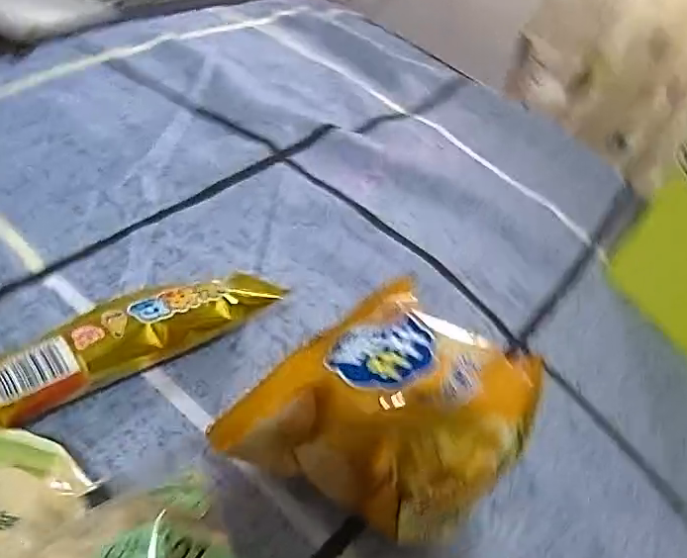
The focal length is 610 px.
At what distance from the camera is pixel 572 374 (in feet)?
0.992

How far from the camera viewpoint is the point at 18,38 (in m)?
0.463

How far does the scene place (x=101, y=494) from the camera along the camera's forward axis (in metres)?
0.178

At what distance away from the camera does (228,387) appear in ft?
0.742

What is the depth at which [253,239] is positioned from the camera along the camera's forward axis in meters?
0.291

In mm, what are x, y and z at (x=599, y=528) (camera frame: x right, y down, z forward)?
(120, 99, 239)

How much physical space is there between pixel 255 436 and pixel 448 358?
0.069 metres

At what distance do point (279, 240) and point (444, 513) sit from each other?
6.18 inches

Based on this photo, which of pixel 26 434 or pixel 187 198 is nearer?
pixel 26 434

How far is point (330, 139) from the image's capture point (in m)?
0.378

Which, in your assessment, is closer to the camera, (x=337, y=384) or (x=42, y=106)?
(x=337, y=384)

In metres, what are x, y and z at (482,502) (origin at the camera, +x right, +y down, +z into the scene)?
(0.058, 0.084, 0.227)

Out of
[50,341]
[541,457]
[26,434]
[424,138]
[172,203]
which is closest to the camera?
[26,434]

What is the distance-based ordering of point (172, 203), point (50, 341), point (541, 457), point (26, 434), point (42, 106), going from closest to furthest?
point (26, 434) < point (50, 341) < point (541, 457) < point (172, 203) < point (42, 106)

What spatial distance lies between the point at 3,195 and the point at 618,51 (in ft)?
1.887

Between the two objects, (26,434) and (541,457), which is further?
(541,457)

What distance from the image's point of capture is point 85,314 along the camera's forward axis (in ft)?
0.685

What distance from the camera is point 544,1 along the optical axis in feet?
2.107

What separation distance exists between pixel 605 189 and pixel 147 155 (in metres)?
0.370

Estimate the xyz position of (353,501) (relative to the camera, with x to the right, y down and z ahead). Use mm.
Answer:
(5, 71, 190)

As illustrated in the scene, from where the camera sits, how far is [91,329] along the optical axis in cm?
20.2

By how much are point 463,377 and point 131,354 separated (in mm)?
116

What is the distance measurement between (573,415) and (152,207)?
0.227m
